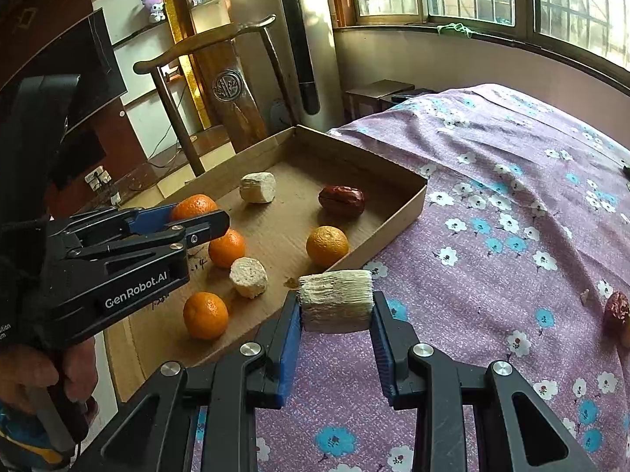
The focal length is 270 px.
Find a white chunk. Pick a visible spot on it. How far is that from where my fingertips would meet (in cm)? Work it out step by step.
Where the fingertips would meet: pixel (334, 302), depth ≈ 12.9 cm
White chunk: pixel (257, 188), depth ≈ 26.4 cm
Forward = object depth - fingertip depth = 26.4 - 12.9 = 13.5 cm
Right of the fingertips ≈ -7.7 cm
Down from the fingertips ≈ -7.7 cm
Total distance = √(forward² + right² + down²) = √(13.5² + (-7.7)² + (-7.7)²) = 17.3 cm
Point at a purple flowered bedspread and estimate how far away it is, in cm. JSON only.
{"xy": [529, 229], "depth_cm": 22.3}
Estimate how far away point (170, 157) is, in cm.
156.7
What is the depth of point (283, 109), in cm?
198.3
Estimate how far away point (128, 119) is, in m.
1.373
